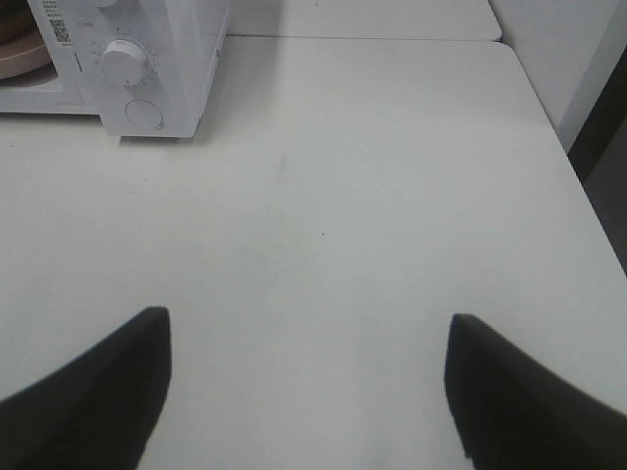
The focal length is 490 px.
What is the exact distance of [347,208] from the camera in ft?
1.548

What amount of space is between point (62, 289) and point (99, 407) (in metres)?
0.377

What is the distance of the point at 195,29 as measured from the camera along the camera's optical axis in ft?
1.624

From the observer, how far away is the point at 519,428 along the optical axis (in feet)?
0.289

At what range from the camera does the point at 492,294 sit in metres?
0.408

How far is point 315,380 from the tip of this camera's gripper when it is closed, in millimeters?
258

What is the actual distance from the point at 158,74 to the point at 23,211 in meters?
0.182

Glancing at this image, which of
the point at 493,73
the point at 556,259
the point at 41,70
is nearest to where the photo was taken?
the point at 556,259

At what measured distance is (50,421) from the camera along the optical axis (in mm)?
68

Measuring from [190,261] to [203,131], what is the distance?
0.578 feet

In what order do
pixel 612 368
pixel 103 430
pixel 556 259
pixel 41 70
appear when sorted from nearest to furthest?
pixel 103 430 < pixel 612 368 < pixel 556 259 < pixel 41 70

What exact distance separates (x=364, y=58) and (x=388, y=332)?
1.283 feet

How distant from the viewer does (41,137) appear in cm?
53.5

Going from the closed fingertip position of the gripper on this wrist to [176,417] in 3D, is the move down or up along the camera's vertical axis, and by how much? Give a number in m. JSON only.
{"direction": "down", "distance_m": 0.109}

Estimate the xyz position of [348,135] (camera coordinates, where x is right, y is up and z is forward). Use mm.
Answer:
(38, 91, 541)

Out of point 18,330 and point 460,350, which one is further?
point 18,330

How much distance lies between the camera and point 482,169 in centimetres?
50.7

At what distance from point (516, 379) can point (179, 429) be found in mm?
306

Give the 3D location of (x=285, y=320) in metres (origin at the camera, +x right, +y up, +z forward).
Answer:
(-0.023, -0.083, 0.394)

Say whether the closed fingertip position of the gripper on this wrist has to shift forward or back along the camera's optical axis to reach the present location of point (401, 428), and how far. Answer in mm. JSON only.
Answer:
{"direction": "forward", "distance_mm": 219}

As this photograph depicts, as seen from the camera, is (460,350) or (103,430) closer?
(103,430)

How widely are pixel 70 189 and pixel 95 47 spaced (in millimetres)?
140

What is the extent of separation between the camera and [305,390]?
358 mm

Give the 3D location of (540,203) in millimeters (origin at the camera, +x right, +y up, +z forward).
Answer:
(218, 14, 476)

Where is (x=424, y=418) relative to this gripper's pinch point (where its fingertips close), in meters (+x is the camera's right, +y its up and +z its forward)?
(0.077, -0.109, 0.223)

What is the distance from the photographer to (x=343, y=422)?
0.343 m

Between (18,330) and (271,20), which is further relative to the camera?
(271,20)
